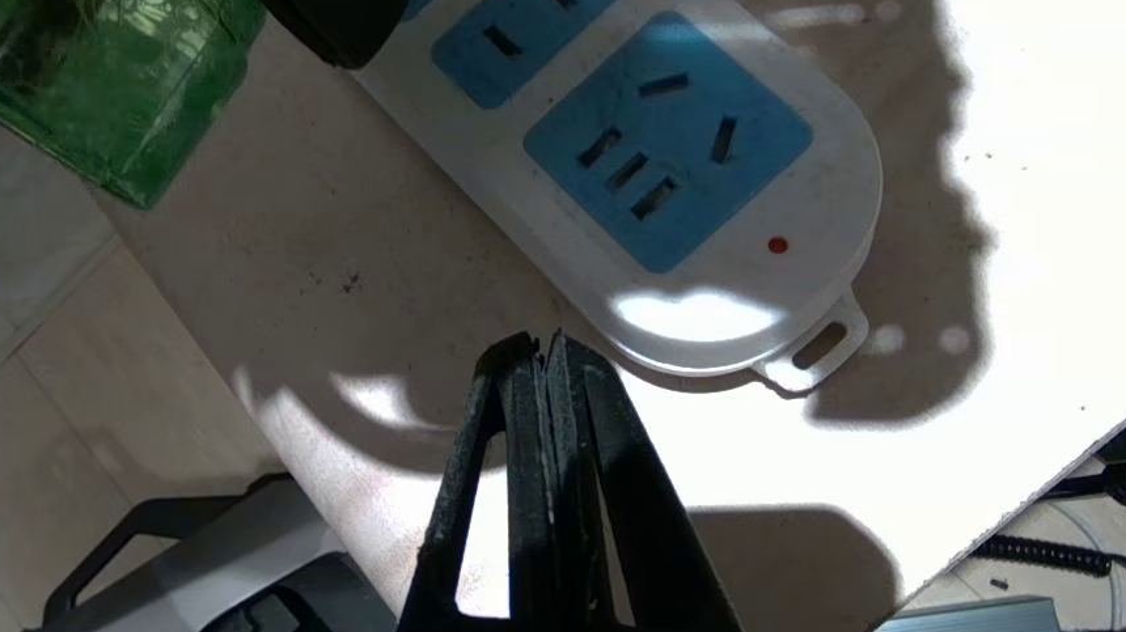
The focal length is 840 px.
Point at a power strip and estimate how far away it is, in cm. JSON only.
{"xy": [640, 132], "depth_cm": 14.4}
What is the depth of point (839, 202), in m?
0.14
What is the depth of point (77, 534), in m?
1.03
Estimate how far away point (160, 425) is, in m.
1.03
